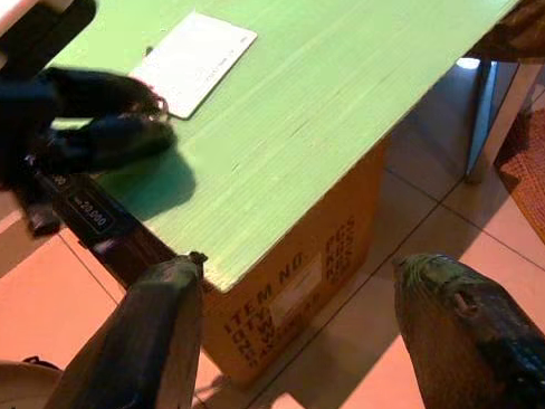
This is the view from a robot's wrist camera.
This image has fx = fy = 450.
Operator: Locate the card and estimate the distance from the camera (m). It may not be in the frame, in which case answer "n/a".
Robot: column 191, row 63, 0.280 m
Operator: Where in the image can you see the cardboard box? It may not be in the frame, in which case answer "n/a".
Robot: column 289, row 285
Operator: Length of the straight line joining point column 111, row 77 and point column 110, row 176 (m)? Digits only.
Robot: 0.051
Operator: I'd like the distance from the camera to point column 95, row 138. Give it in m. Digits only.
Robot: 0.198
